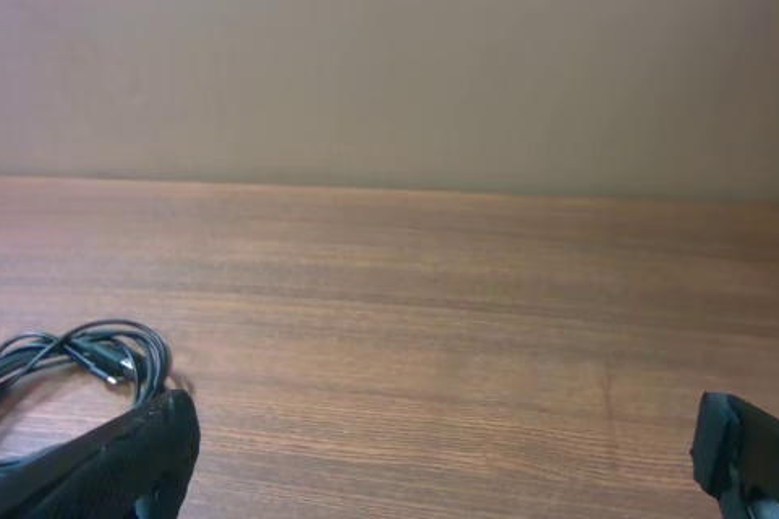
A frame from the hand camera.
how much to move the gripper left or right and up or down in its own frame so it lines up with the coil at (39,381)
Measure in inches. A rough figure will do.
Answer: Move the gripper 11 in left and 7 in down.
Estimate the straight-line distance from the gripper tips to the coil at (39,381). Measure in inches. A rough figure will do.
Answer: Close to 15 in.
